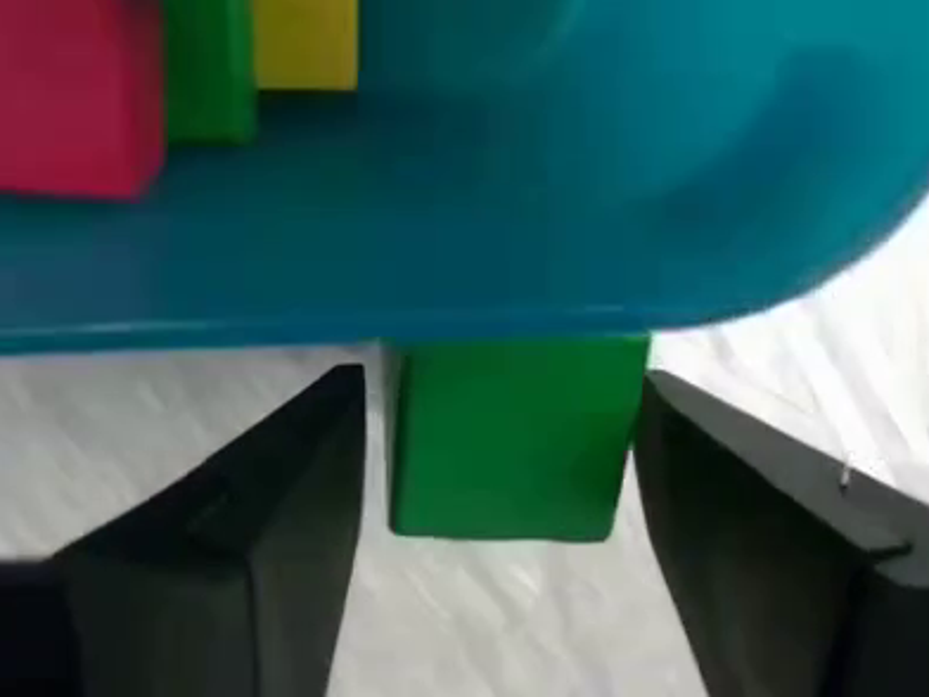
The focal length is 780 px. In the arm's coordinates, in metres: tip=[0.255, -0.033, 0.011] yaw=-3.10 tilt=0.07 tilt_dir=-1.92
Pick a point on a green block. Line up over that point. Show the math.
Green block: at (520, 435)
Spot straight below the gripper: (505, 403)
Error right in the picture: about 0.000 m
Error up in the picture: about 0.001 m
Picture right, in the arm's axes = (cos(yaw), sin(yaw)) = (cos(-3.10), sin(-3.10)) = (-0.999, -0.042)
Picture up, in the arm's axes = (-sin(yaw), cos(yaw)) = (0.042, -0.999)
Move = error right * picture right + error up * picture up = 0.000 * (-0.999, -0.042) + 0.001 * (0.042, -0.999) = (0.000, -0.001) m
Target = tip + move = (0.255, -0.033) + (0.000, -0.001) = (0.255, -0.034) m
Distance to move = sqrt(0.000^2 + (-0.001)^2) = 0.001 m
Already lined up (within 0.02 m)? 0.001 < 0.02, so yes
